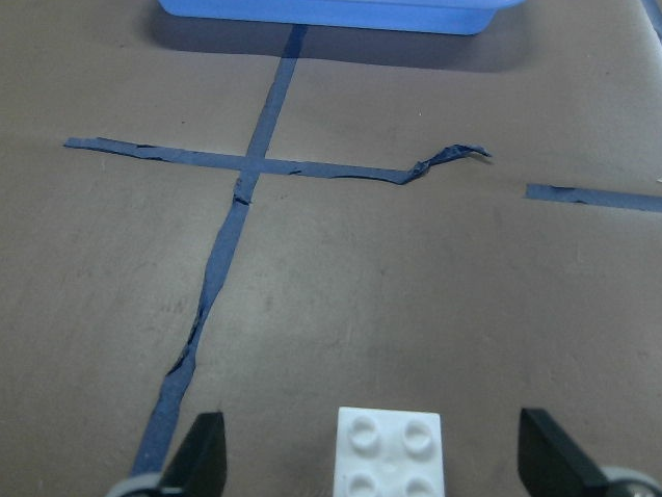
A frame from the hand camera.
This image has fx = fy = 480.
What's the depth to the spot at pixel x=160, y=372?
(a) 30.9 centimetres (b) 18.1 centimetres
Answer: b
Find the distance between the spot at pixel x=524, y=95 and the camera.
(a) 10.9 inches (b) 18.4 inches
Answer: a
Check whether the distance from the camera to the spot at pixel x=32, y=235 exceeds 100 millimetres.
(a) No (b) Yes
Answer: b
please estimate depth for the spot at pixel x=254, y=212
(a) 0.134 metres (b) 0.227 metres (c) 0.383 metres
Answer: b
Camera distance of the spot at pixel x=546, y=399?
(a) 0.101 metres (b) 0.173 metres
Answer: b
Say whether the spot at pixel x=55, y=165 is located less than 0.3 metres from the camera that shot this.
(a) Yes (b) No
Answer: a
